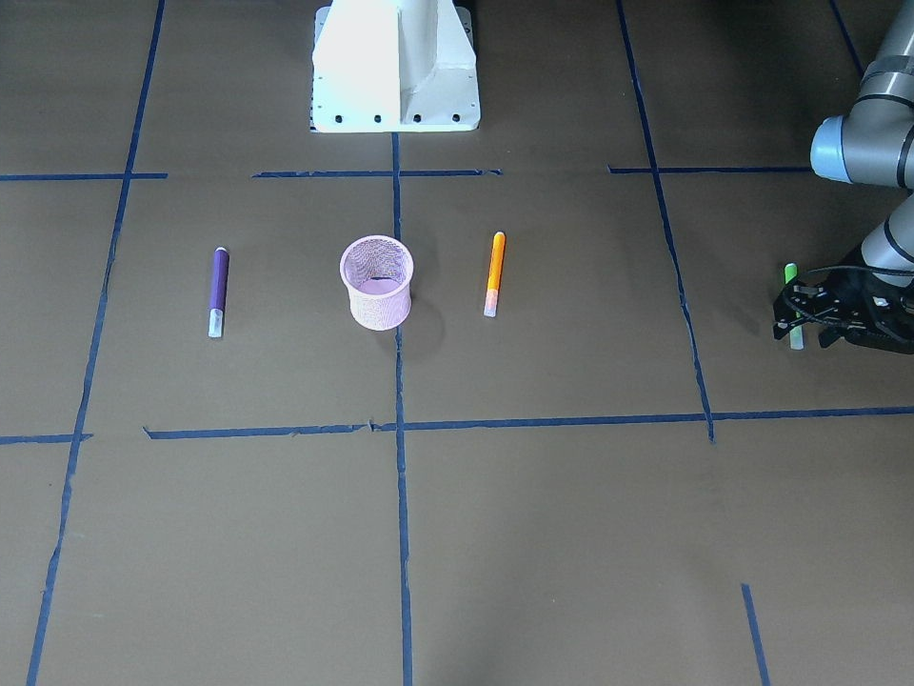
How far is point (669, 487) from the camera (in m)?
0.82
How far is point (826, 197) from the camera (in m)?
1.02
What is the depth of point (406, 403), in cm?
84.7
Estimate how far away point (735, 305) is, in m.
0.93
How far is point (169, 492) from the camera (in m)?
0.79
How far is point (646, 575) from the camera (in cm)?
77.5
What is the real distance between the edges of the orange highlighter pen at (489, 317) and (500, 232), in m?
0.13
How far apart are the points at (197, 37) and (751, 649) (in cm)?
119.3
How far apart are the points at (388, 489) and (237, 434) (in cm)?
20.2
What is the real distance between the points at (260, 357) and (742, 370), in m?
0.65
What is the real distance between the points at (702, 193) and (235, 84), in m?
0.76
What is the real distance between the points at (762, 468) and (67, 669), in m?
0.84
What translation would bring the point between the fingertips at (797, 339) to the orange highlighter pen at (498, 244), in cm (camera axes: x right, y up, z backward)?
-40.3, 13.8, -5.0
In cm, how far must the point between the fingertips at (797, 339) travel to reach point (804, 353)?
2.5
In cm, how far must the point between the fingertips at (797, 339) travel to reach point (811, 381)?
5.9
